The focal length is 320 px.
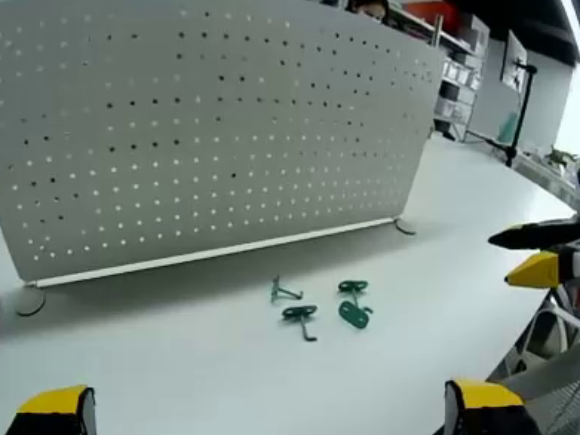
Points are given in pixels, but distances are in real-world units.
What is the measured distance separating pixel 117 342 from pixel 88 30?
0.344 metres

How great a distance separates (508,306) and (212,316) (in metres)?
0.508

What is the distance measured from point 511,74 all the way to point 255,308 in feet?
7.287

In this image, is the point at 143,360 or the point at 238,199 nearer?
the point at 143,360

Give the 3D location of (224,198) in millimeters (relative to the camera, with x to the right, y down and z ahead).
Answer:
(-89, -27, 425)

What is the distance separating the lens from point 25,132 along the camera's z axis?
244 mm

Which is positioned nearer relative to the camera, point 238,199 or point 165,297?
point 165,297

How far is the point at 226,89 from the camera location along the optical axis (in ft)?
1.143

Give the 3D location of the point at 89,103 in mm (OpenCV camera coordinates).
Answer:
(-212, -128, 273)

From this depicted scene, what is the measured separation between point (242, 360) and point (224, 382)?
3.5cm

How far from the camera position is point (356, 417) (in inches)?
10.60

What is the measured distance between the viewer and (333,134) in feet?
1.516

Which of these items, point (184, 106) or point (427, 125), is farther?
point (427, 125)

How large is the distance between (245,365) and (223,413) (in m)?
0.063

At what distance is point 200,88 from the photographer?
1.090 ft

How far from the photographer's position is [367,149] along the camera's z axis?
51.3 centimetres

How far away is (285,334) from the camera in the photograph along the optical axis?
357mm

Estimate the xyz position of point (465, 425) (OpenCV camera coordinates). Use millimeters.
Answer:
(55, 61, 68)

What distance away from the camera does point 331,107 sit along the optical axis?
0.436m

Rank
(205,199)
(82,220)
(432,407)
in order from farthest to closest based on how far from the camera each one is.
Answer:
(205,199) > (82,220) > (432,407)

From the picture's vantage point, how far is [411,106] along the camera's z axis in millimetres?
515

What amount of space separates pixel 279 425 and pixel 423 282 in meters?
0.341

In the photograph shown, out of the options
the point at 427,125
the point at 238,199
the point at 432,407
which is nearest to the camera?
the point at 432,407
